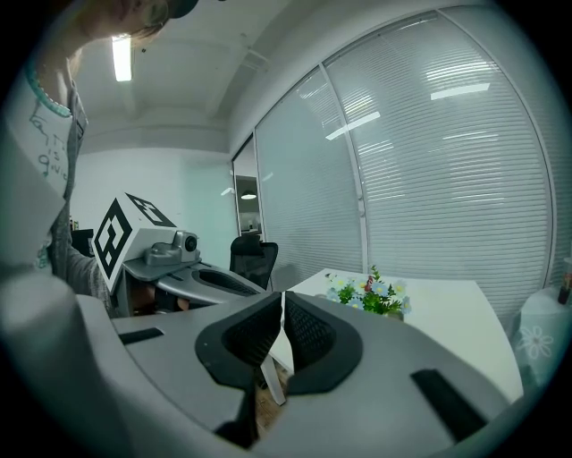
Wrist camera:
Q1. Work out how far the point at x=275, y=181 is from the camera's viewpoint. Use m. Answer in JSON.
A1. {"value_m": 1.31}

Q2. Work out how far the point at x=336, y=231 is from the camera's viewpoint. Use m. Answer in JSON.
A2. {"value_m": 0.88}

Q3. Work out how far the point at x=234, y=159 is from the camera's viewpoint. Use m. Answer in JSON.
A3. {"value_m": 2.22}

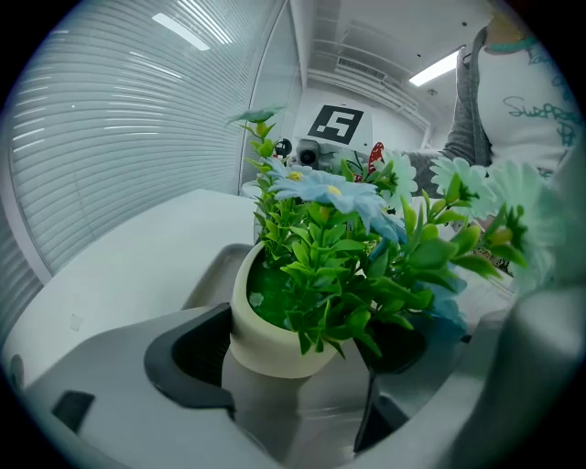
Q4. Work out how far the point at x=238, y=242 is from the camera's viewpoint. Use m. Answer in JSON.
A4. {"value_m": 0.27}

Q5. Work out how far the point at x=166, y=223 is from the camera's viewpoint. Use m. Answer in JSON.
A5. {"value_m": 0.26}

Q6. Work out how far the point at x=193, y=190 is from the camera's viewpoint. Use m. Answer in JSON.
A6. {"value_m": 0.56}

